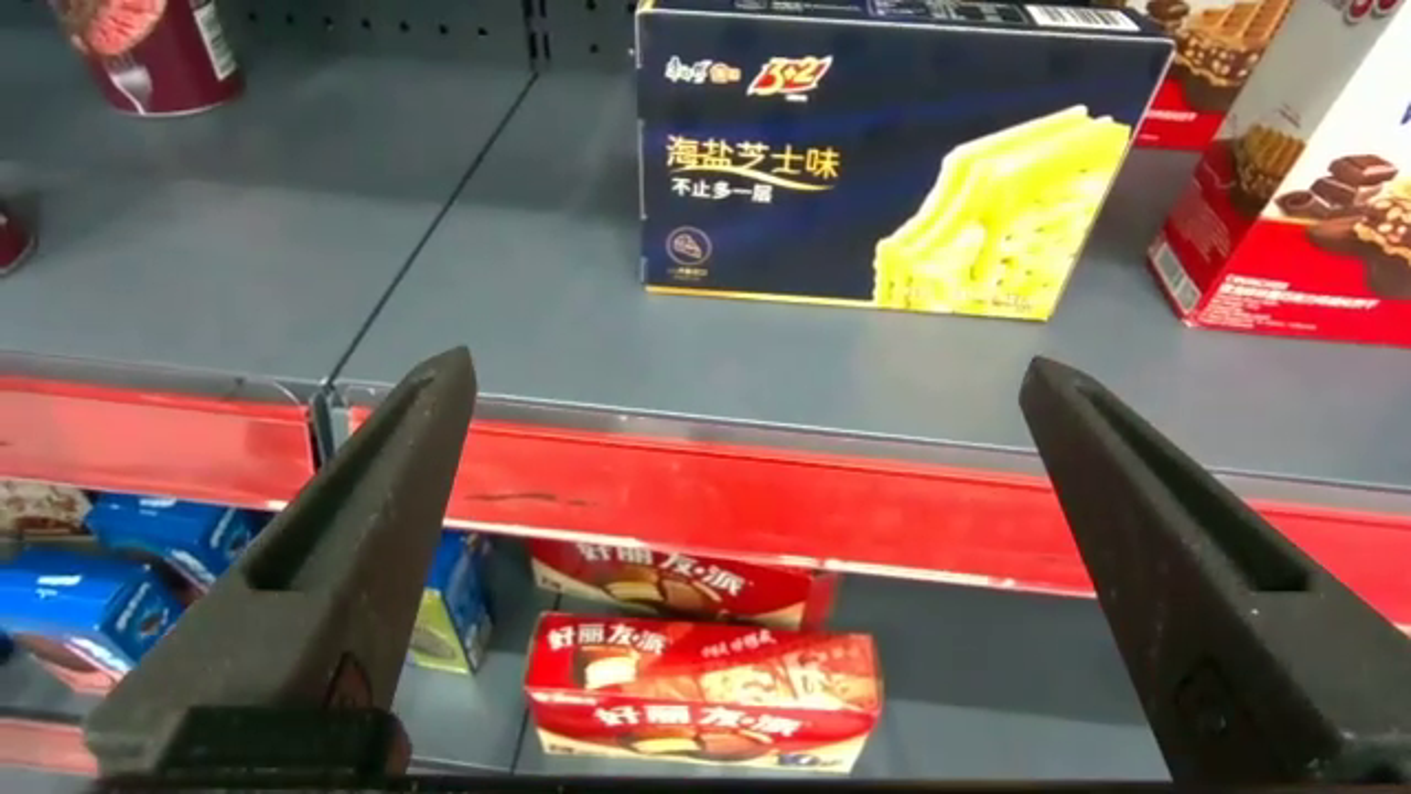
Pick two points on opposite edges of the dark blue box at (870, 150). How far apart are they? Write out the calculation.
Real size ~ 16.1 cm
Opposite edges: (637, 135), (1121, 168)
Apparent size = sqrt((1121 - 637)**2 + (168 - 135)**2) = 485 px
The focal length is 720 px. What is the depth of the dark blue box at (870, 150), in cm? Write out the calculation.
Depth = focal length * real size / apparent size = 720 * 16.1 / 485 = 23.9 cm
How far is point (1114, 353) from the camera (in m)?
0.272
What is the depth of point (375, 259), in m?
0.304
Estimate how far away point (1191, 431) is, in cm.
24.4
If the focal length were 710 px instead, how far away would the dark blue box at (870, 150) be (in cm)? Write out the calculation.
Depth = focal length * real size / apparent size = 710 * 16.1 / 485 = 23.6 cm
